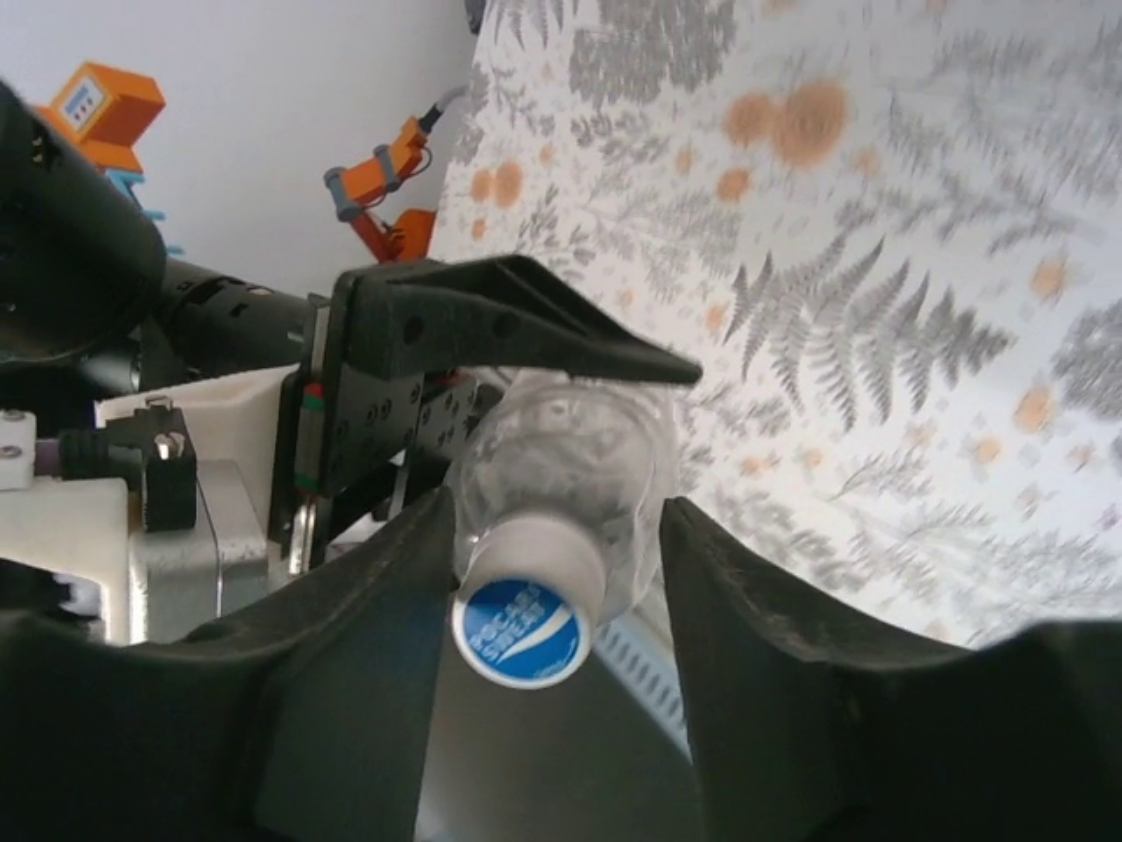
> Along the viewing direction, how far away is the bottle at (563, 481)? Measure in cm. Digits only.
16.8
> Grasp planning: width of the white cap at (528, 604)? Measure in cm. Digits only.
2.8
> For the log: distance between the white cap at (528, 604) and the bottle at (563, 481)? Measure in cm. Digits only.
4.0
